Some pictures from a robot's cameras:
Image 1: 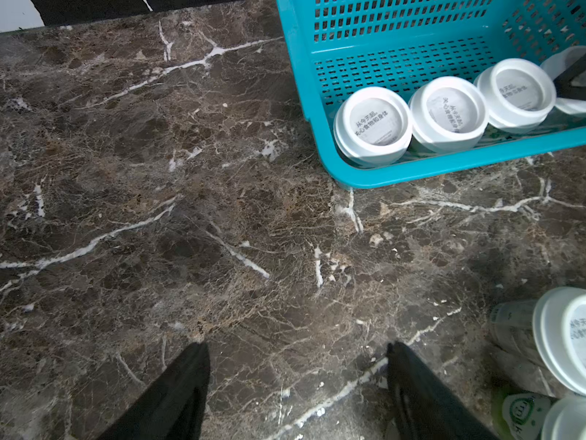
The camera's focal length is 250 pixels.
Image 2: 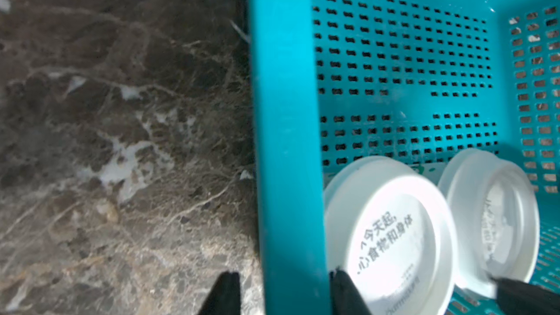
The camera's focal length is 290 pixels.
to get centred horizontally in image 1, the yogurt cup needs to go left.
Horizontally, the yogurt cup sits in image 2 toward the right.
